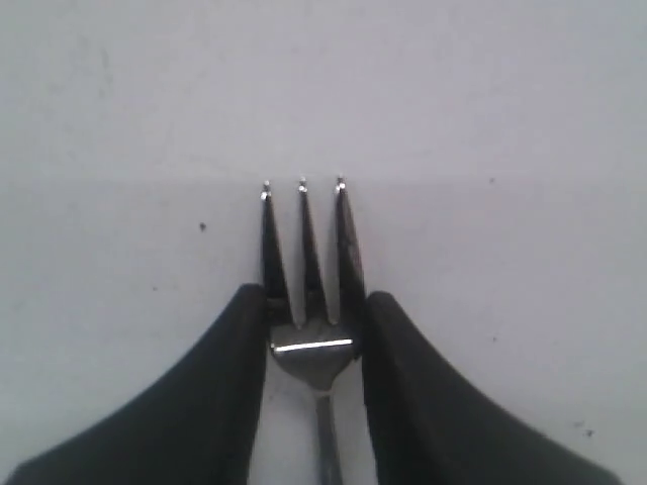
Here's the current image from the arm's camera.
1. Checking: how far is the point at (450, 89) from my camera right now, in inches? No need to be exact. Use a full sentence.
From the viewpoint of this photo, the point at (450, 89) is 5 in away.
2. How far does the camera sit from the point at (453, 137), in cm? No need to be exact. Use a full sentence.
The camera is separated from the point at (453, 137) by 12 cm.
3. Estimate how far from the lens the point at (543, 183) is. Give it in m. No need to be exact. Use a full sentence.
The depth of the point at (543, 183) is 0.13 m.
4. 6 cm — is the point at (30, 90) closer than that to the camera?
no
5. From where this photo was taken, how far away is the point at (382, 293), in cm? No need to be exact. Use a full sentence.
The point at (382, 293) has a depth from the camera of 13 cm.
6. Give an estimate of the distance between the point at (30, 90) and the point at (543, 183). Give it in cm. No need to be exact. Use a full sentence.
The segment joining the point at (30, 90) and the point at (543, 183) has a length of 12 cm.
